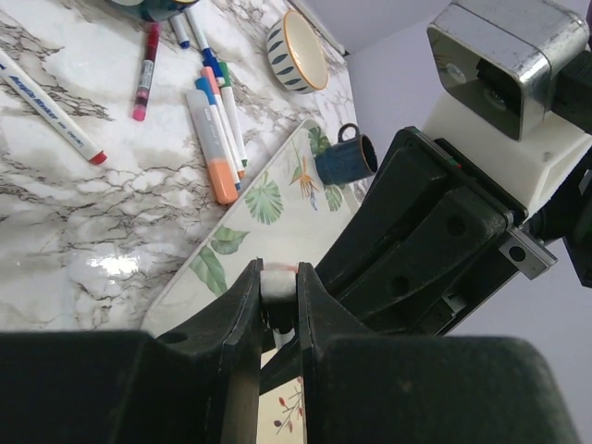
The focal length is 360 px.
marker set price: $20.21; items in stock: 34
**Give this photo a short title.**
Markers and Tray on a Marbled Table

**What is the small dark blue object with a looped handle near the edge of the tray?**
A mug

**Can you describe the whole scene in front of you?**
I'm looking at a marbled white and grey surface with several markers and pens scattered on it, next to a pale tray printed with leaves. A striped bowl and a dark blue mug sit nearby, and there's a plain pale surface beyond. My black gripper fills the bottom of the view, with another dark mechanical device on the right.

**does pixel (480,223) sit closer to the lens than pixel (517,62) does**
no

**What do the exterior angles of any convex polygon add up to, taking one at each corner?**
They always add up to 360 degrees.

**Is the red-tipped white pen at (55,106) further away from the camera than the pink pen at (143,69)?**
no

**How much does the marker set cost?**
$20.21

